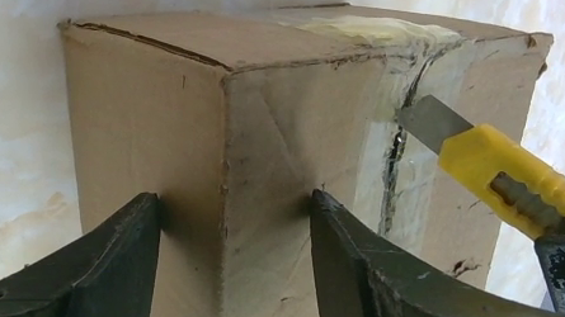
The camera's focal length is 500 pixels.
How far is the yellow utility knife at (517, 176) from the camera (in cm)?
14.9
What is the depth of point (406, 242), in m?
0.189
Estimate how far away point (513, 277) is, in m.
0.590
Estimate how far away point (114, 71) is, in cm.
15.6
